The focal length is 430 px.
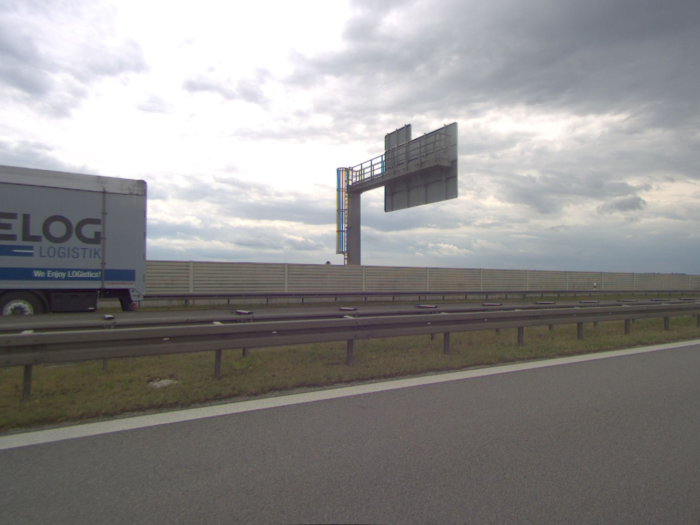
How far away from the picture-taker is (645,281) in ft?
140

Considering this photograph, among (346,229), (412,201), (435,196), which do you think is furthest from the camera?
(346,229)

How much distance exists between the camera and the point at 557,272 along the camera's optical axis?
118ft

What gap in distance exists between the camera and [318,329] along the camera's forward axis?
5921 mm

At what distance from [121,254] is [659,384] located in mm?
11933

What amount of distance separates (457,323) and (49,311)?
6.15m

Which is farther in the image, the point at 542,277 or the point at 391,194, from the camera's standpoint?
the point at 542,277

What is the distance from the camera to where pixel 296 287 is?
2390 cm

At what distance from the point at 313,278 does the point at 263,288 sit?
302 cm

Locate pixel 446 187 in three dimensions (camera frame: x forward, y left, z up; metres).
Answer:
(21.32, -4.76, 3.55)

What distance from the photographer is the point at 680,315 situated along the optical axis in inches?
549

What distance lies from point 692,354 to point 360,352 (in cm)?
605

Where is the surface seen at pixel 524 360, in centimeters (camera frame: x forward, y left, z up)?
(702, -281, -152)

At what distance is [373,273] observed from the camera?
26.5 metres

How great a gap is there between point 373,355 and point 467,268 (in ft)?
81.6

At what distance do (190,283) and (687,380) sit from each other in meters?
11.4

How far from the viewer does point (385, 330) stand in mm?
6436

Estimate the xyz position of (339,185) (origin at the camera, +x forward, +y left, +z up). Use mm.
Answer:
(26784, 671, 4612)

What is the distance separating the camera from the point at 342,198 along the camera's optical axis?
27.4m

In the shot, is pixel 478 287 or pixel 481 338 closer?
pixel 481 338

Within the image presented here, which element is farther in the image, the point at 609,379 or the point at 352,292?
the point at 352,292

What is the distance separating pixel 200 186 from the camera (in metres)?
12.8

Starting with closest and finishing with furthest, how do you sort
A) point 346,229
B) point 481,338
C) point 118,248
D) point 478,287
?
point 481,338, point 118,248, point 346,229, point 478,287
